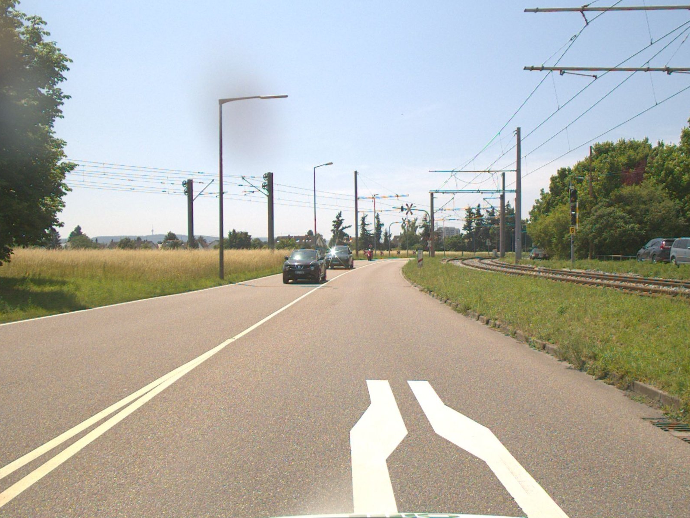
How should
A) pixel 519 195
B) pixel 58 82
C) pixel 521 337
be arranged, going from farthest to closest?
pixel 519 195, pixel 58 82, pixel 521 337

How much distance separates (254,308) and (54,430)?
1337cm

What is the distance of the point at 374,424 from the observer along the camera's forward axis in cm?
649

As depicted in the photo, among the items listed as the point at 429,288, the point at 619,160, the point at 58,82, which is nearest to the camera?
the point at 58,82

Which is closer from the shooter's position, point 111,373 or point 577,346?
point 111,373

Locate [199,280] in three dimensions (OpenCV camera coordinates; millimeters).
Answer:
(-6453, 896, 31110)

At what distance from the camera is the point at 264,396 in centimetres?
764

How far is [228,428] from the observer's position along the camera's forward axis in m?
6.40

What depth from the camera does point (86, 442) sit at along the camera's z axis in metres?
5.83

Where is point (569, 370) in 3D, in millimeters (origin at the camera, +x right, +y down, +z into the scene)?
(3146, 1486, 9689)

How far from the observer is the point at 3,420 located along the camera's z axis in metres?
6.70

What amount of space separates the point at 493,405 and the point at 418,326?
25.4ft

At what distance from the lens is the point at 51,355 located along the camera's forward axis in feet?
35.3

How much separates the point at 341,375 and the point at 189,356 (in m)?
2.80

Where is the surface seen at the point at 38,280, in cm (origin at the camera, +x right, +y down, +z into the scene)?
(-1245, 82, 2867)

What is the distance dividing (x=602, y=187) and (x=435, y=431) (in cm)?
6239

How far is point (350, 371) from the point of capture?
926 cm

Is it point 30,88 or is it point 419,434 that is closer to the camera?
point 419,434

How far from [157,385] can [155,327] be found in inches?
257

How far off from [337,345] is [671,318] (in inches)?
209

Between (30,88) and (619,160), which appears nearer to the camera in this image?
(30,88)

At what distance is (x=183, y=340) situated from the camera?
41.3 ft

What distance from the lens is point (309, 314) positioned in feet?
58.0
